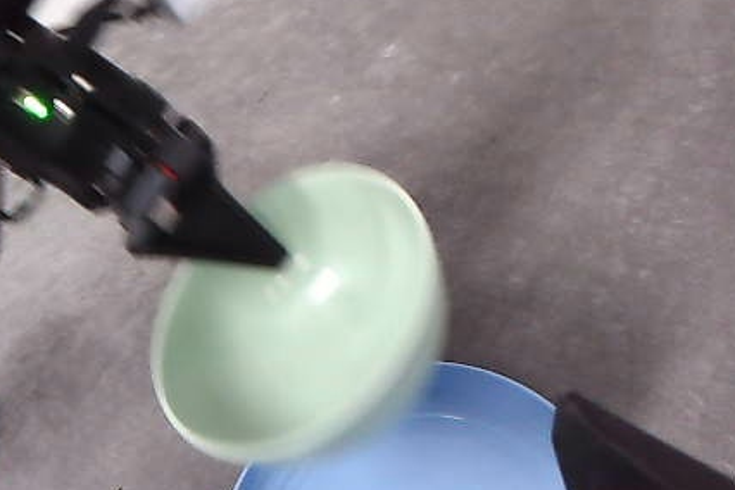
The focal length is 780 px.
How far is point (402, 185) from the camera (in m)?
0.566
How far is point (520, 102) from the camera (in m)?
0.580
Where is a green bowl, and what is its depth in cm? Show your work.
Position in the image: (285, 361)
Opposite edges: (155, 389), (433, 250)
Size in pixels = sqrt((433 - 155)^2 + (389 - 250)^2) = 311 px
Real size: about 14.2 cm
Distance from the camera = focal length * real size / size in pixels = 780 * 14.2 / 311 = 35.6 cm
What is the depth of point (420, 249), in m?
0.339
